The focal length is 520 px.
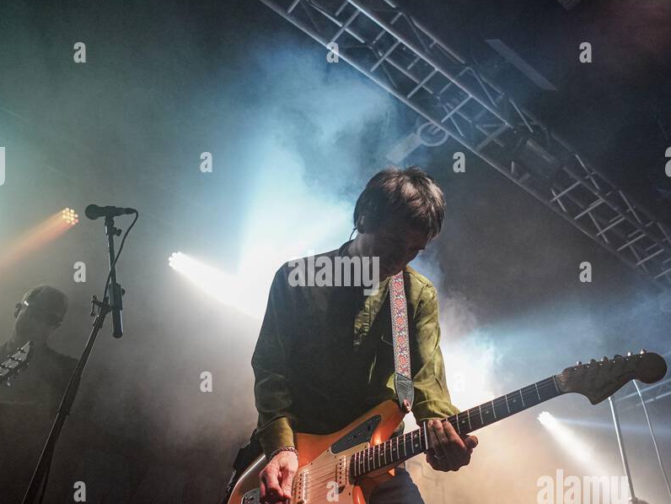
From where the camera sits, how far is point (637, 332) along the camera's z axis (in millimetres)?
9989

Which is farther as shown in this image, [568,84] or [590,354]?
[590,354]

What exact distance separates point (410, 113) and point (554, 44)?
1.91 metres

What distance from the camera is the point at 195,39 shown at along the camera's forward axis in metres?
6.63

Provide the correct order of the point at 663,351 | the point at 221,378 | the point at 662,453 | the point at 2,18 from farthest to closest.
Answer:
1. the point at 662,453
2. the point at 663,351
3. the point at 221,378
4. the point at 2,18

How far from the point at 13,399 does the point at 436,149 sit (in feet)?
20.4

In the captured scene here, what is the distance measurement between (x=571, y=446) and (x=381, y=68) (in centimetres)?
932

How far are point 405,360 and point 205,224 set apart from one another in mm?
6075

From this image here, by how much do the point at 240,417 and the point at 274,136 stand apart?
13.7 feet

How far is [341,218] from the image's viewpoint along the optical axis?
8235mm

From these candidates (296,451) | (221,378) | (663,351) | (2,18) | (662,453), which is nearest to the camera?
(296,451)

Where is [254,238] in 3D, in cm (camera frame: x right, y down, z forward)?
(-129, -18, 837)

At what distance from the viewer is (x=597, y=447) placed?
36.8ft

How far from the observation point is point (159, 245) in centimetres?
787

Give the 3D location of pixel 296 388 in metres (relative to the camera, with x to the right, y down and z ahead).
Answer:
(-0.22, 0.78, 2.88)

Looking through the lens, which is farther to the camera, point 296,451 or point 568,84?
point 568,84

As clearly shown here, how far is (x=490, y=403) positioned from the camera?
2.58m

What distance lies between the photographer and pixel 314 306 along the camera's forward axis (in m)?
3.10

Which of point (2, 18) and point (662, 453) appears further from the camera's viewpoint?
point (662, 453)

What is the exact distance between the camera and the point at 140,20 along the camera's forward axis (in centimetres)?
643

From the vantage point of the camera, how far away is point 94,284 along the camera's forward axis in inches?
286

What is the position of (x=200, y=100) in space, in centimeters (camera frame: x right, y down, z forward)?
(-182, -199, 725)

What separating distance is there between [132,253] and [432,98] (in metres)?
4.70
